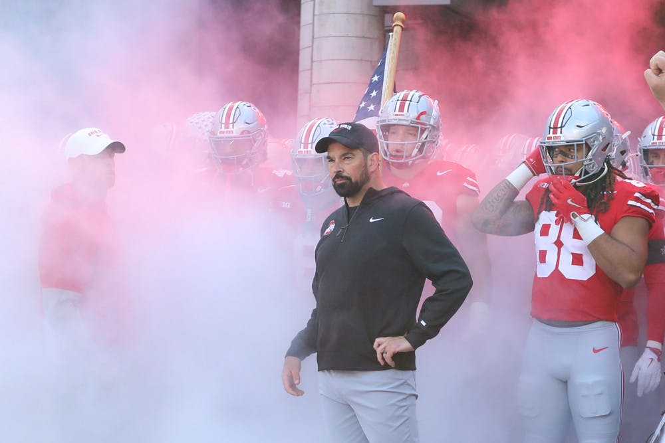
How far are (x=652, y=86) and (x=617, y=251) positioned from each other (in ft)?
3.02

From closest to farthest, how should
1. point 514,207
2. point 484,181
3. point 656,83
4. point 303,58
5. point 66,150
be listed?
point 656,83, point 514,207, point 66,150, point 484,181, point 303,58

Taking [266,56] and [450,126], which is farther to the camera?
[266,56]

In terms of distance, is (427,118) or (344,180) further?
(427,118)

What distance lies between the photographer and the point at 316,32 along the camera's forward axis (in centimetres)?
1678

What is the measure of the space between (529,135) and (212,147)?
3.48 metres

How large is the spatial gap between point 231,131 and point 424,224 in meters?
3.90

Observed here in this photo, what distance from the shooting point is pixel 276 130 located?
20.2 m

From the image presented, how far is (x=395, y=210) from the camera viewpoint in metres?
5.39

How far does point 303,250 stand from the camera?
27.2 ft

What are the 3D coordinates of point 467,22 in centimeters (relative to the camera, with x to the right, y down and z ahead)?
(179, -265, 2120)

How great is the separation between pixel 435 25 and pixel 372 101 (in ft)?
34.1

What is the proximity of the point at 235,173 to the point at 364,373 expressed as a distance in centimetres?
398

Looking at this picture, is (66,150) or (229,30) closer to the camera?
(66,150)

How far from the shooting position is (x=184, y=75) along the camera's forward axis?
42.5ft

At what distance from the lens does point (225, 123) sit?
9180mm

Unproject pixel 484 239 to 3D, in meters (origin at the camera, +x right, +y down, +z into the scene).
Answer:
(0.71, 0.08, 7.45)

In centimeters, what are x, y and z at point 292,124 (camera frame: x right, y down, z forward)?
(-53, -128, 2108)

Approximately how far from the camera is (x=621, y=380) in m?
6.25

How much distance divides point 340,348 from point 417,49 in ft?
50.0

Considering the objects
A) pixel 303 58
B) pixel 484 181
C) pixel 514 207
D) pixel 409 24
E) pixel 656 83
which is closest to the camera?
pixel 656 83

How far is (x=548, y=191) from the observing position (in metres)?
6.83

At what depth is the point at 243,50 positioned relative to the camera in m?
22.3
